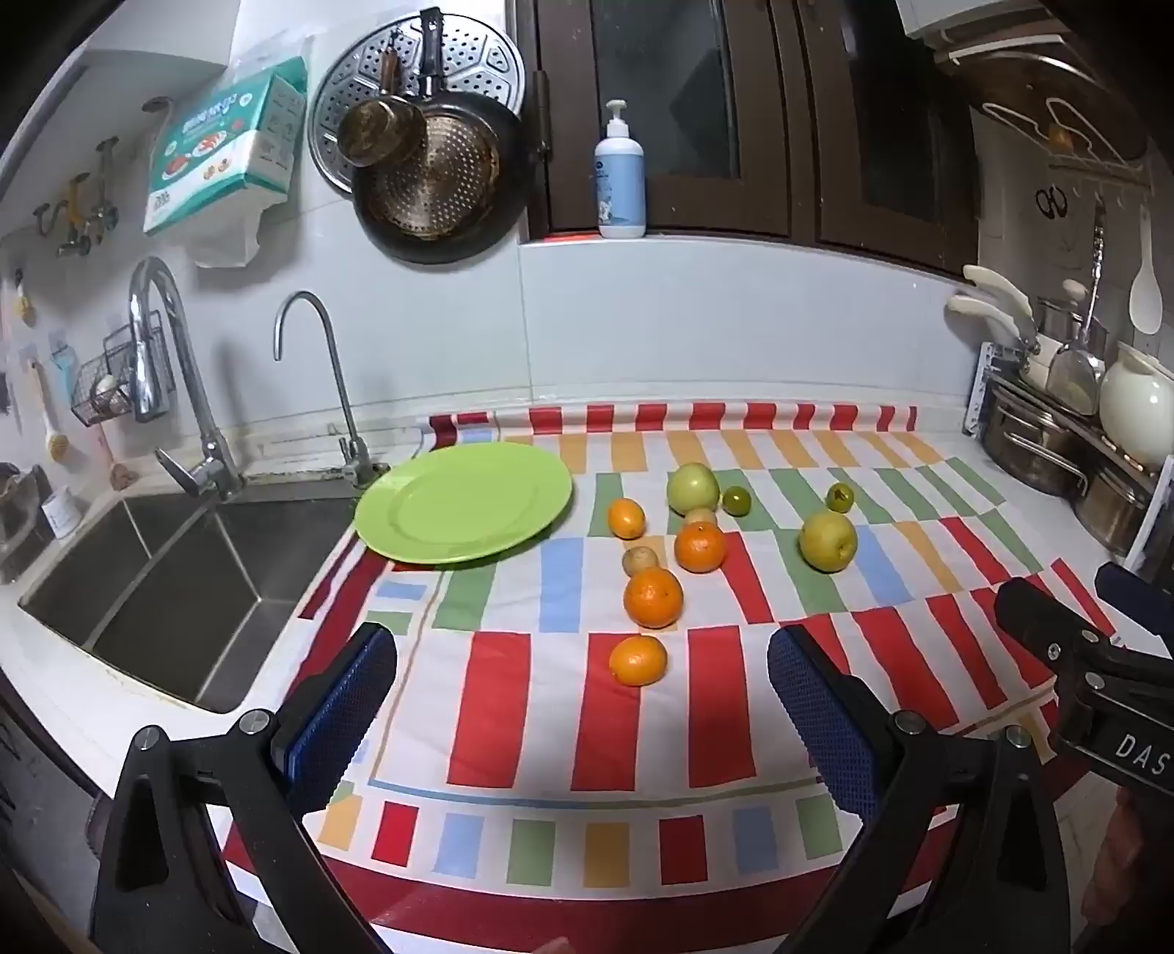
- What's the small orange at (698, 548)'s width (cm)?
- 4.0 centimetres.
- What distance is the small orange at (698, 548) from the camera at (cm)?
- 33.7 centimetres.
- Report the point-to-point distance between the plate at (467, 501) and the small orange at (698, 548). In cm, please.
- 23.9 centimetres.
